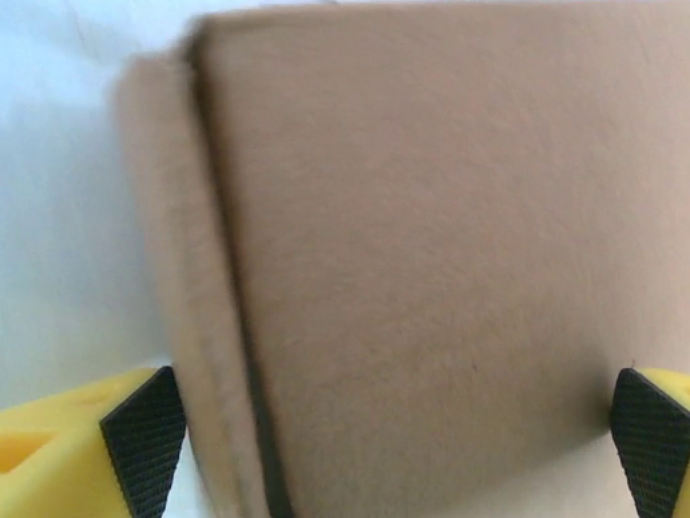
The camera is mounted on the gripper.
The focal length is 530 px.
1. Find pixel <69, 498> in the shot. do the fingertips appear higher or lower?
Higher.
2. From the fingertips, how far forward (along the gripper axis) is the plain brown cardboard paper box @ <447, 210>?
Roughly 0.9 cm.
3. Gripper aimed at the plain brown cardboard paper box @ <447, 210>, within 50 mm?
Yep.
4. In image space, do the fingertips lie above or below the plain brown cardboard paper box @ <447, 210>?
Below.
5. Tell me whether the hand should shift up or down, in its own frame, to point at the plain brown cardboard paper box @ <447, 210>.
Up.
